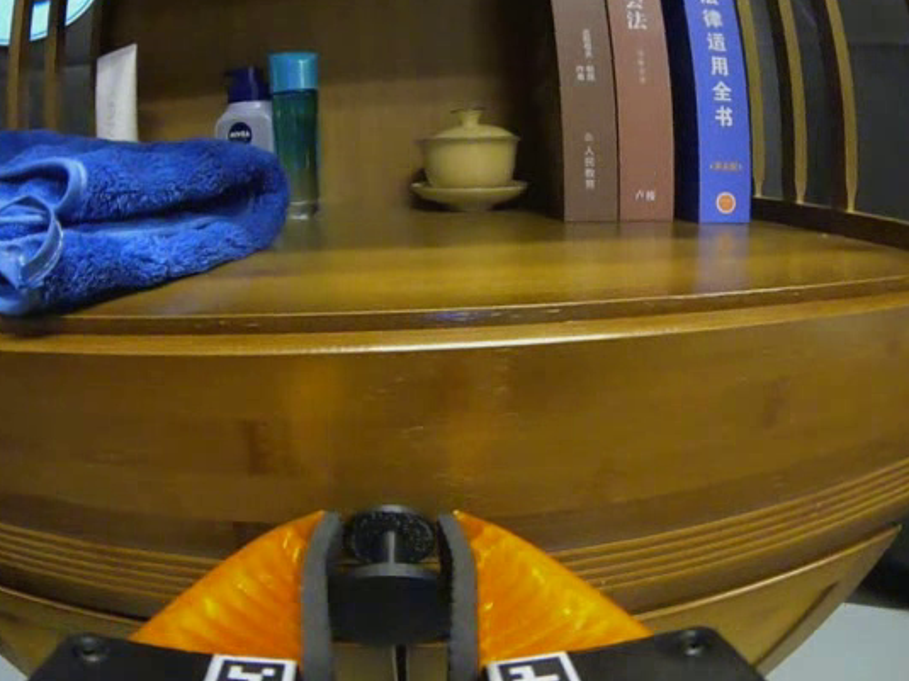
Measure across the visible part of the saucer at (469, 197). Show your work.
Actual size ~ 7.4 cm
Edge pixels: (420, 196), (519, 194)
Size in pixels = sqrt((519 - 420)**2 + (196 - 194)**2) = 99 px
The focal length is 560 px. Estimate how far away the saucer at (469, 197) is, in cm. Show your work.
Depth = focal length * actual size / size in pixels = 560 * 7.4 / 99 = 41.9 cm
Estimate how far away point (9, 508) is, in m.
0.146
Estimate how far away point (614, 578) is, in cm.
14.8
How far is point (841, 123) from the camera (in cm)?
22.9
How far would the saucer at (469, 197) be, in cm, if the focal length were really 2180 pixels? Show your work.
Depth = focal length * actual size / size in pixels = 2180 * 7.4 / 99 = 162.9 cm
